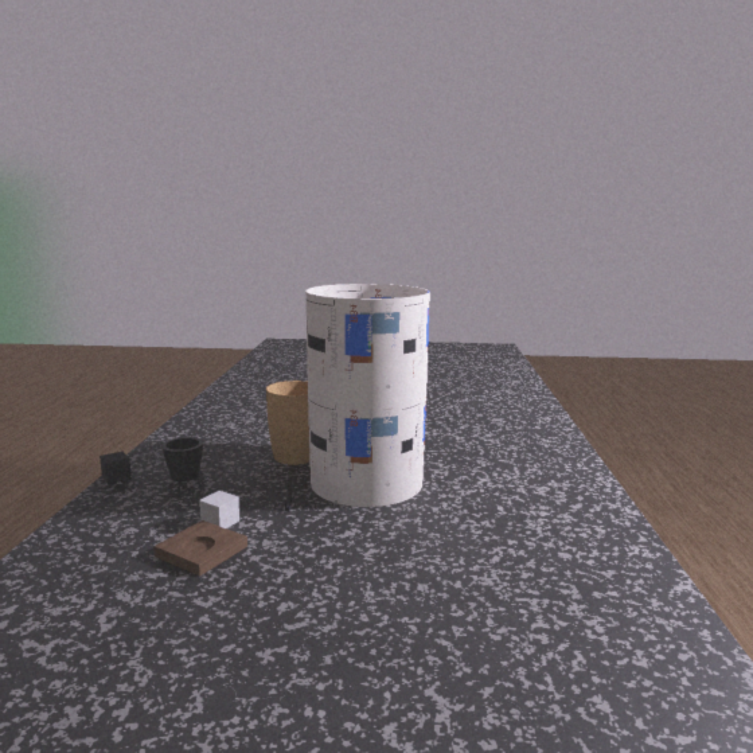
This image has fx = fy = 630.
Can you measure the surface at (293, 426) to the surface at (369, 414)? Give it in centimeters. 15.6
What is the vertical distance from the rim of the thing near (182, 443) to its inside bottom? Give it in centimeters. 3.8
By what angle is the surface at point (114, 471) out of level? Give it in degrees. 90
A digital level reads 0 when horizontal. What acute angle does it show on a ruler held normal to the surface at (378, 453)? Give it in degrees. 1
